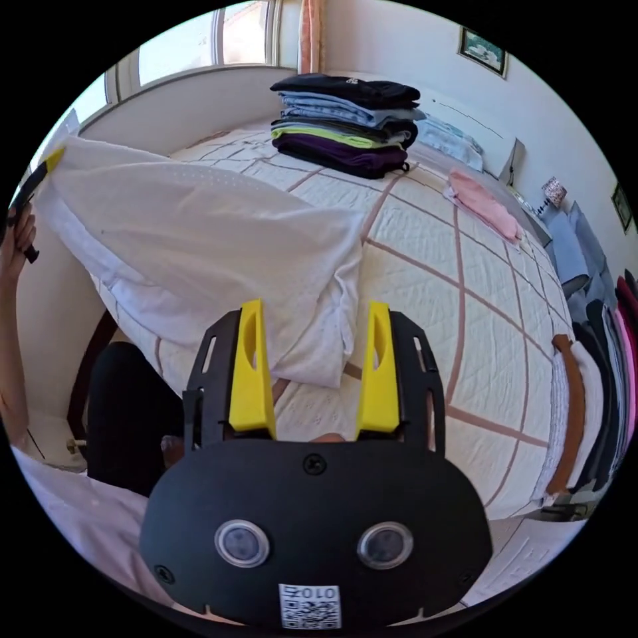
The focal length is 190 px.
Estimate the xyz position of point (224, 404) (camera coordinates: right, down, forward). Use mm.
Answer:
(-36, 30, 63)

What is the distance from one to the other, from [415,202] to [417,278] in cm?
23.7

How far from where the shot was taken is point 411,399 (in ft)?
0.213

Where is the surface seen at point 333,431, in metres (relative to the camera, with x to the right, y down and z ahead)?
(0.014, 0.101, 0.160)

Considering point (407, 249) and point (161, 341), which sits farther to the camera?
point (407, 249)

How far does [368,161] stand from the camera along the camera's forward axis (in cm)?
33.2

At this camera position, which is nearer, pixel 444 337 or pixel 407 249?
pixel 444 337

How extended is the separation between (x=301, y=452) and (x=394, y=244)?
0.284 metres

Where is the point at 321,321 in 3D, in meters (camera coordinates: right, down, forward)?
(0.003, -0.004, 0.194)

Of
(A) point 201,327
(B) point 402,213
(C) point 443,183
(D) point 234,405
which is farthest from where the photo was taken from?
(C) point 443,183

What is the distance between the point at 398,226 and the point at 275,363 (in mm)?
286

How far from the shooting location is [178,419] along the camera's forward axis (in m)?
0.344

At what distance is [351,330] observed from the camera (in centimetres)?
18.8

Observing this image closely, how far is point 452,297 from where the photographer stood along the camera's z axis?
0.727ft

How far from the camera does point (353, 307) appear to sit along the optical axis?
0.644 feet

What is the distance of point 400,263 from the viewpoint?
0.236m

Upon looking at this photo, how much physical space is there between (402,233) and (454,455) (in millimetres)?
320

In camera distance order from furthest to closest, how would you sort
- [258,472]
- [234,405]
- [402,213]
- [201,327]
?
[402,213] → [201,327] → [234,405] → [258,472]

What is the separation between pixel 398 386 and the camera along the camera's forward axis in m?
0.069

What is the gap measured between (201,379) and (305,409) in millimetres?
118

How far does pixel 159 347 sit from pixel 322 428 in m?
0.221

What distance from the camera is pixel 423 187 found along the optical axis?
1.226ft

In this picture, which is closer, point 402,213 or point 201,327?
point 201,327
